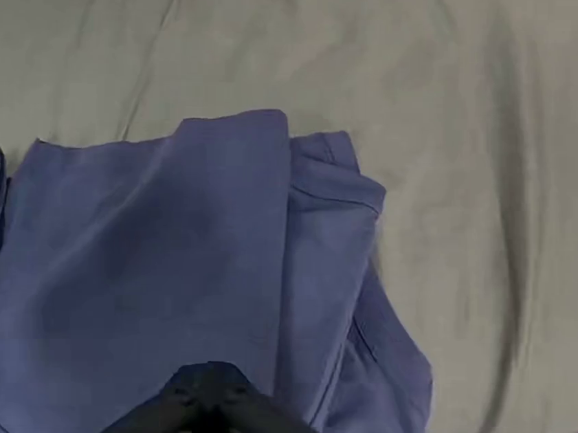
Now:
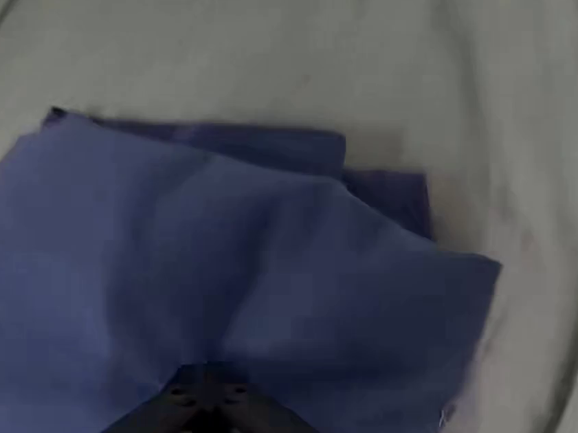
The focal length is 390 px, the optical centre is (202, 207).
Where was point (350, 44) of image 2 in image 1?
[9, 125]
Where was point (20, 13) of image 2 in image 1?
out of view
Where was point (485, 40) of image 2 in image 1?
[71, 102]
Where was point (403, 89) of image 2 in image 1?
[25, 142]
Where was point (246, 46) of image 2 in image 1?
out of view
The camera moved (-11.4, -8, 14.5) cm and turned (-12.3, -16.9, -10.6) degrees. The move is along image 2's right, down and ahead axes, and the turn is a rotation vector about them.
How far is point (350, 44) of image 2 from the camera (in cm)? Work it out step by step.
In image 1: (9, 125)
Lens distortion: too large to triangulate
Depth ≈ 15.3 cm
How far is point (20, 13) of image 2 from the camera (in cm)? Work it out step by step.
In image 1: out of view, so can't triangulate
Depth ≈ 31.7 cm
